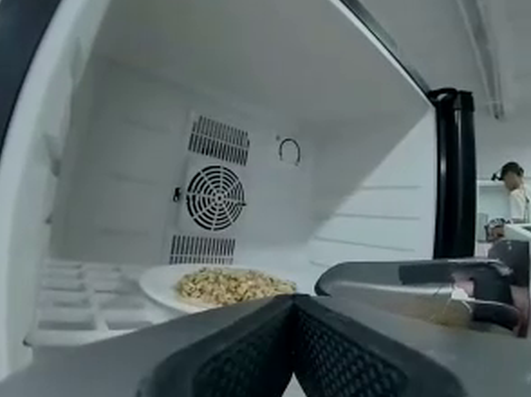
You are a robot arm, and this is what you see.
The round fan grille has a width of 7.3 cm.
